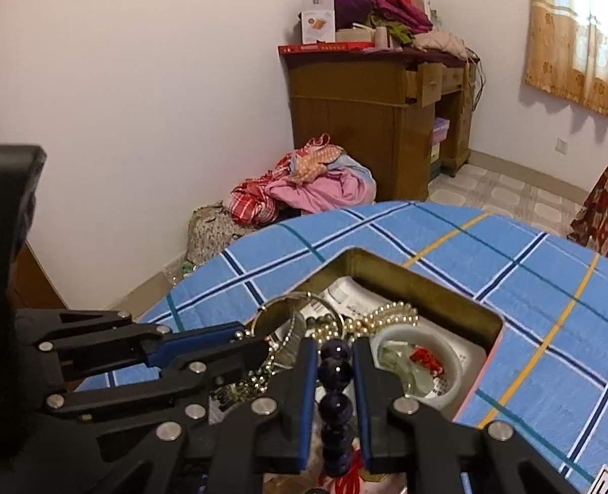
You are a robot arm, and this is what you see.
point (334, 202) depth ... 114.3 centimetres
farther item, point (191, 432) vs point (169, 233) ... Point (169, 233)
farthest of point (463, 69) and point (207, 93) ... Point (463, 69)
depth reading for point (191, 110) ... 100.7 centimetres
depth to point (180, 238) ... 118.8 centimetres
